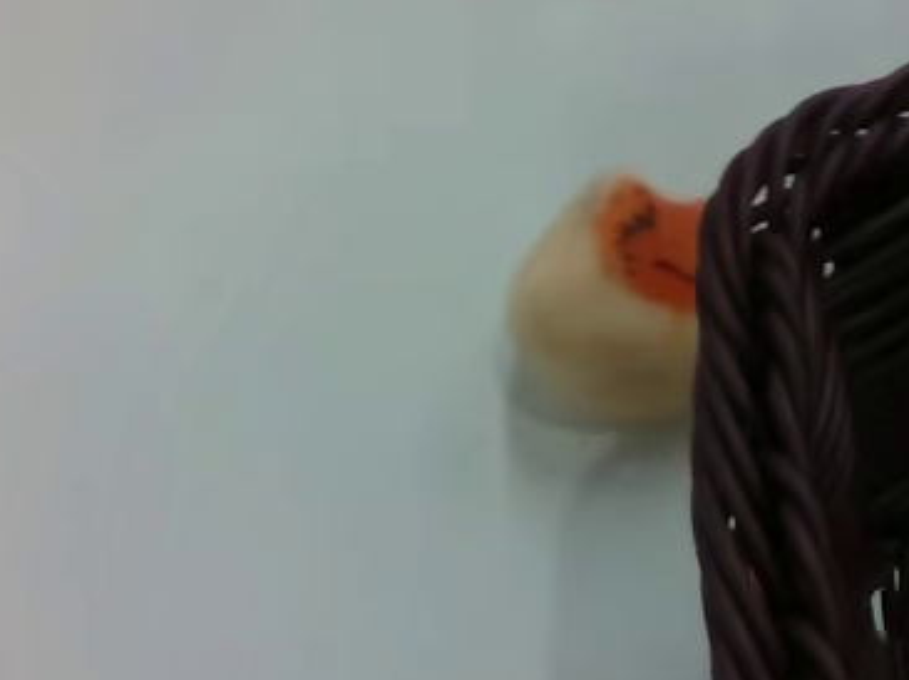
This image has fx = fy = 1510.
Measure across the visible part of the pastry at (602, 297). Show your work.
Physical size ≈ 6.8 cm
Edges: (596, 430), (609, 177)
Apparent size = √((609 − 596)² + (430 − 177)²) = 253 px
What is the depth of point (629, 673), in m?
0.361
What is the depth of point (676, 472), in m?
0.388
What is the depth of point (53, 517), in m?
0.416
